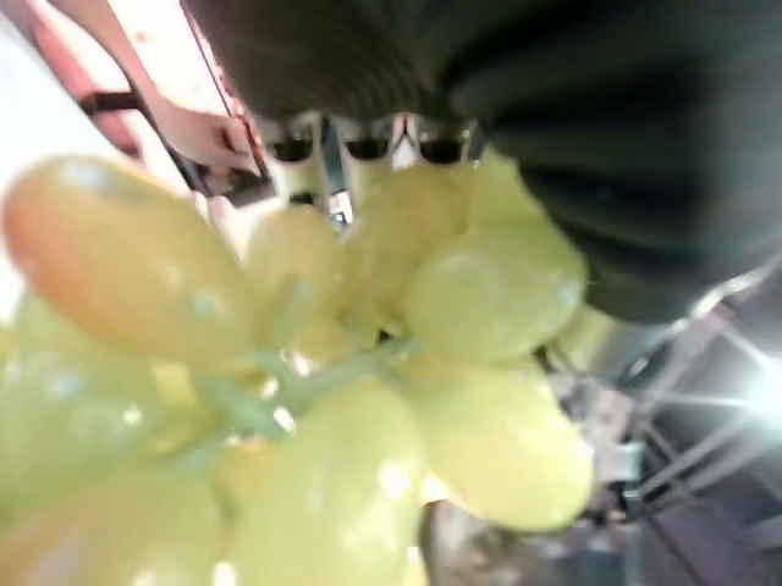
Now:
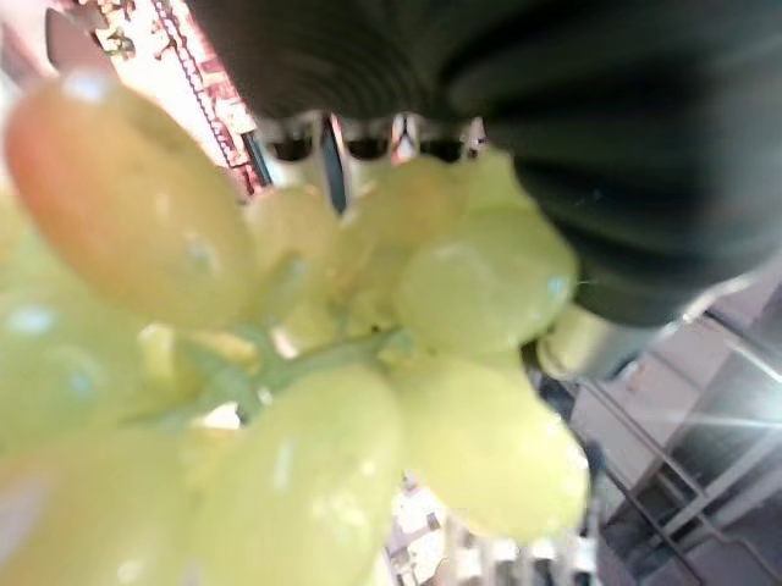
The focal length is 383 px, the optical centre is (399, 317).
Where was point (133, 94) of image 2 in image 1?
moved
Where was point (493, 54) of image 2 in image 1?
on the gripper
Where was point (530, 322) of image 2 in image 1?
moved
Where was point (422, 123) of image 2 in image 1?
on the gripper
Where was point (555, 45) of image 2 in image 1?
on the gripper
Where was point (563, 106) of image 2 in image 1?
on the gripper
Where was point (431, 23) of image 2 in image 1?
on the gripper
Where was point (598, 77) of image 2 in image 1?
on the gripper
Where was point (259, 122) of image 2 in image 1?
on the gripper
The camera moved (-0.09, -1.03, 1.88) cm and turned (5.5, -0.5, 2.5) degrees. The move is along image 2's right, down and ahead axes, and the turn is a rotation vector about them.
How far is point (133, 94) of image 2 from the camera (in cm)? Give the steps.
Same point in image 1: it moved, so can't triangulate
Depth by eye ≈ 6.2 cm
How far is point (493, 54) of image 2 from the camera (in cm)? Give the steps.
Same point in image 1: it moves with the camera, so can't triangulate
Depth by eye ≈ 4.9 cm
